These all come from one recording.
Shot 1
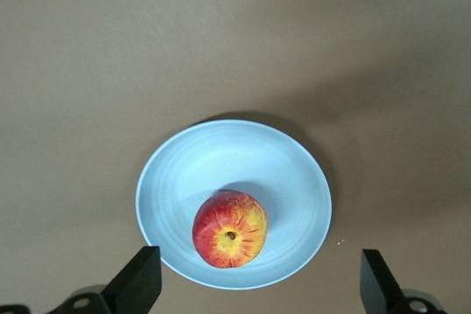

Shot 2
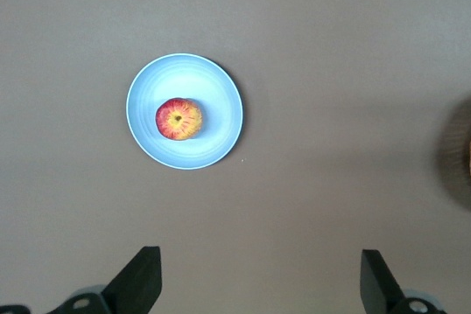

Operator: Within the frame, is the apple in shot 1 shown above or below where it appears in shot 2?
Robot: below
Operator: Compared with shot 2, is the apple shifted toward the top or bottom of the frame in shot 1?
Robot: bottom
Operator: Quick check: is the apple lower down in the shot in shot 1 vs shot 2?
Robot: yes
